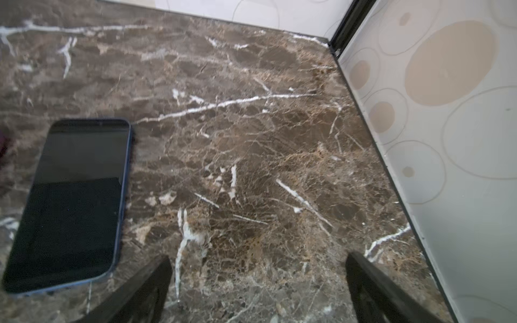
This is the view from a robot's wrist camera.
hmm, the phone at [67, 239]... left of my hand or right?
left
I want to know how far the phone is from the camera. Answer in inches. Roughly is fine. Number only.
6
